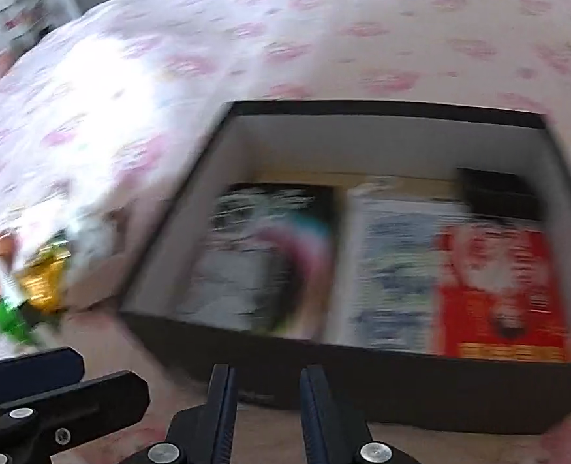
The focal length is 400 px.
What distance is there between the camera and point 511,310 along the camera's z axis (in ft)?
0.81

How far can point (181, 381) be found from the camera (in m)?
0.28

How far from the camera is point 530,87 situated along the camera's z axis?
1.510 feet

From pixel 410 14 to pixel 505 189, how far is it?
0.51 metres

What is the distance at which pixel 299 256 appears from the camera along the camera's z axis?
0.30 meters

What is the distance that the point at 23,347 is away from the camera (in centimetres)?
33.1

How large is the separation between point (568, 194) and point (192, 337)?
10.91 inches

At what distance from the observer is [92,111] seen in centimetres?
60.1

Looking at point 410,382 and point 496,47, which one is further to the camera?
point 496,47

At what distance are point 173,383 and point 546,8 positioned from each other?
86.9 centimetres

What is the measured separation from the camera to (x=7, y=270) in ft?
1.32

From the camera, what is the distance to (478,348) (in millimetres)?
233

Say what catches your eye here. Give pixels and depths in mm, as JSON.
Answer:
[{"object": "pink bedspread", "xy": [399, 21], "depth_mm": 655}, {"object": "pink cartoon-print bed cover", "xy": [432, 21], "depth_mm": 639}]

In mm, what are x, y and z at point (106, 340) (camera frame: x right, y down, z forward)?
(-159, 94, 323)

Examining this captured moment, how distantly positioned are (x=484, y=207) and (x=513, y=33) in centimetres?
47.1

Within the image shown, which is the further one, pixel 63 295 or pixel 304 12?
pixel 304 12

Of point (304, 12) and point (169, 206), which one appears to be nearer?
point (169, 206)

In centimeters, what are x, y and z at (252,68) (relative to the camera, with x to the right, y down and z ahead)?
(-4.9, -25.7, 59.8)
